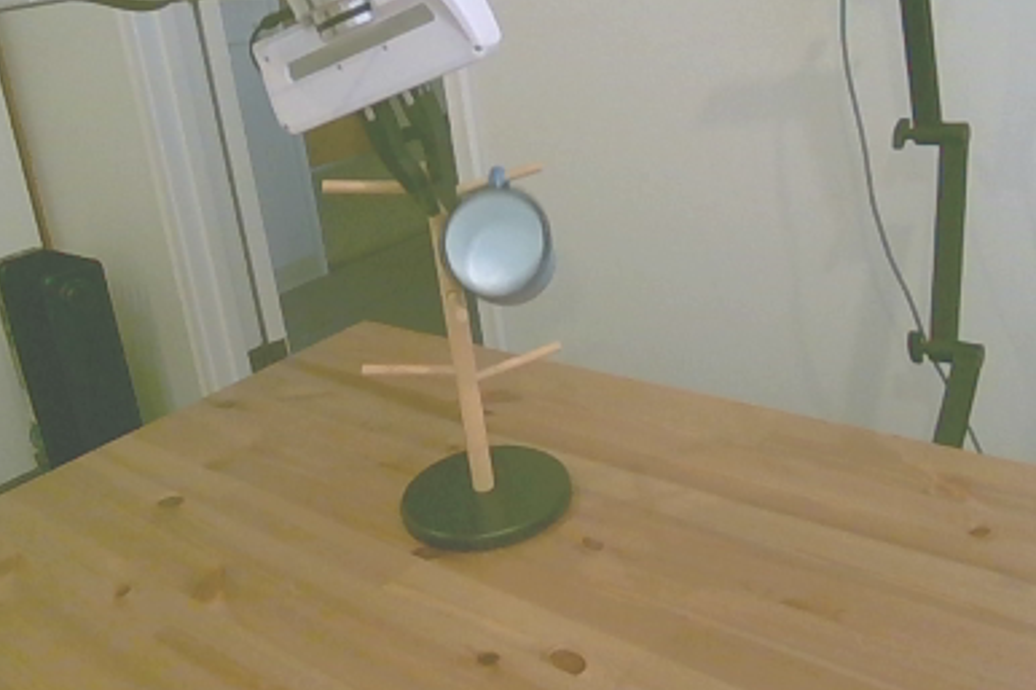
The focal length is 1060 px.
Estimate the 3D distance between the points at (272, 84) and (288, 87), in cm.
1.5
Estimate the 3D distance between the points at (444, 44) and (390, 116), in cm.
8.1
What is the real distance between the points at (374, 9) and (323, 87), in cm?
8.1
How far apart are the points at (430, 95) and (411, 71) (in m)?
0.033
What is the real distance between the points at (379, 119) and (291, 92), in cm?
7.7
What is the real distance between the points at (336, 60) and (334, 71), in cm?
0.9
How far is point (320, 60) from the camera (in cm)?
81.8
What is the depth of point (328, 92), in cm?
82.2
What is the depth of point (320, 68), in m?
0.818
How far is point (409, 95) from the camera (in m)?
0.803
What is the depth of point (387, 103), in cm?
81.7
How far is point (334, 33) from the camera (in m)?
0.803
